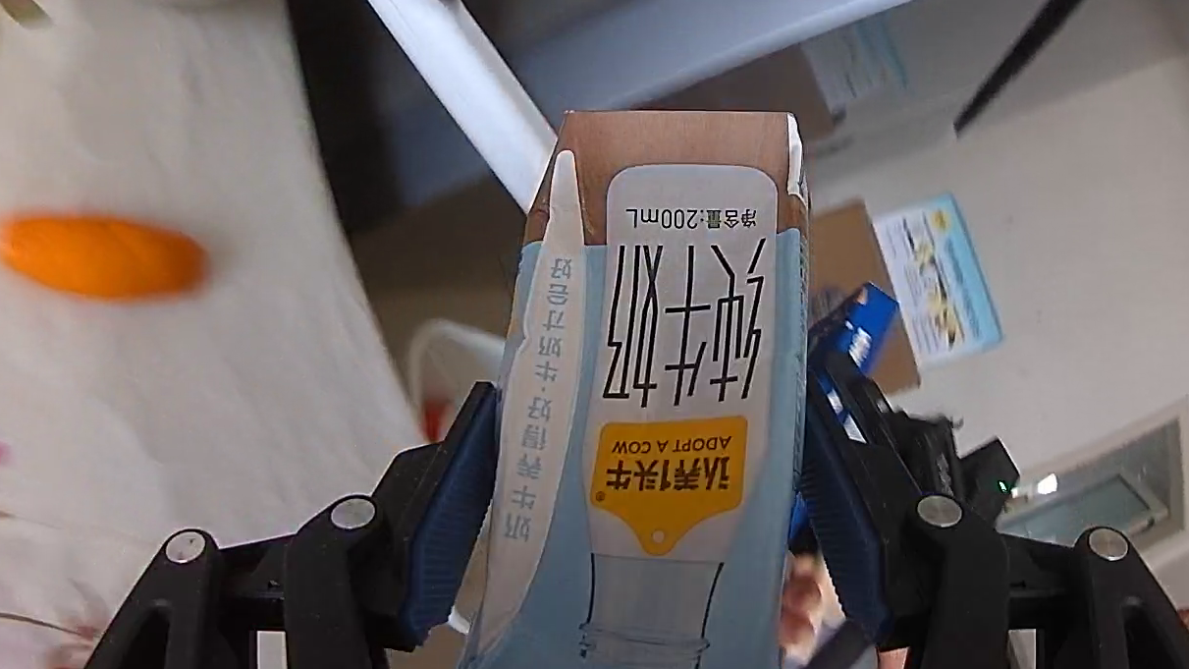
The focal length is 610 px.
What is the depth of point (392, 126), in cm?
43.5
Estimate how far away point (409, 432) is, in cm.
28.9
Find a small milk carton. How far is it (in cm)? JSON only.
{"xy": [656, 347], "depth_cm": 10.3}
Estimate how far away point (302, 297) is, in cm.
25.4
